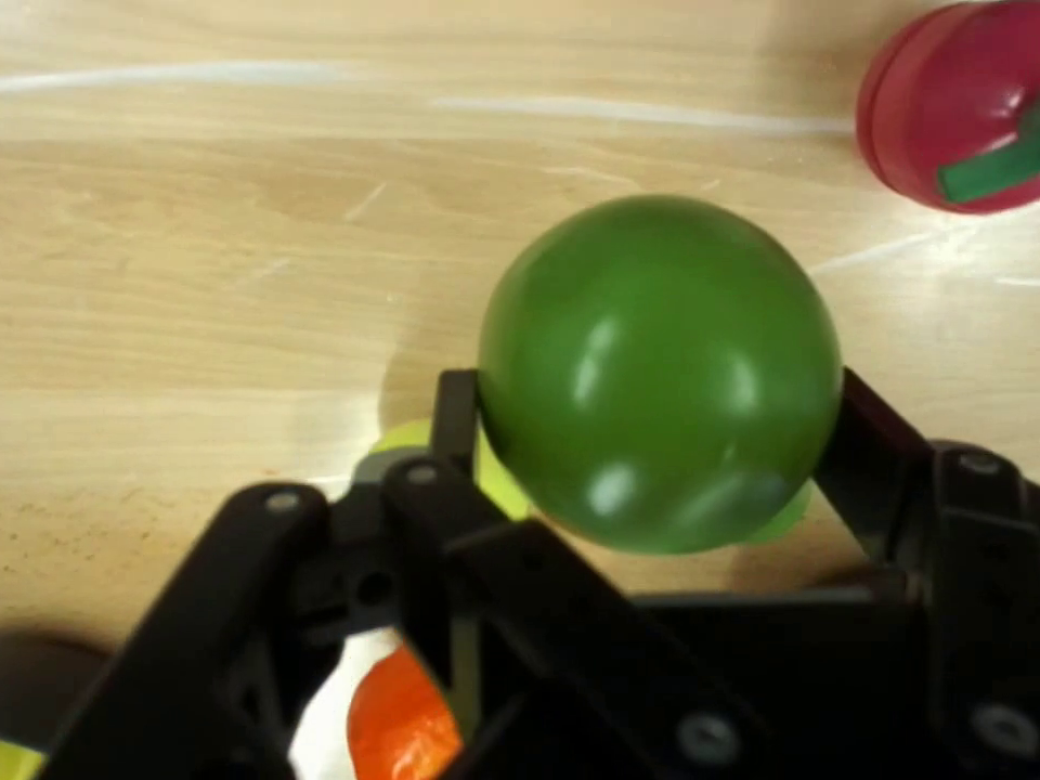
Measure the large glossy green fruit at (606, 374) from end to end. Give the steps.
Actual size ≈ 6.4 cm
Edges: (480, 374), (841, 374)
Size in pixels = 841 − 480 = 361 px
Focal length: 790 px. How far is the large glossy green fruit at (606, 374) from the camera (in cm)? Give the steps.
Depth = focal length × actual size ÷ size in pixels = 790 × 6.4 ÷ 361 = 14.0 cm
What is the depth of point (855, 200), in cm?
24.2
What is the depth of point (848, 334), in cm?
26.3
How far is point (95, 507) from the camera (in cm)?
30.6
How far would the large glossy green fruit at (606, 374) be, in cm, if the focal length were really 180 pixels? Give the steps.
Depth = focal length × actual size ÷ size in pixels = 180 × 6.4 ÷ 361 = 3.2 cm
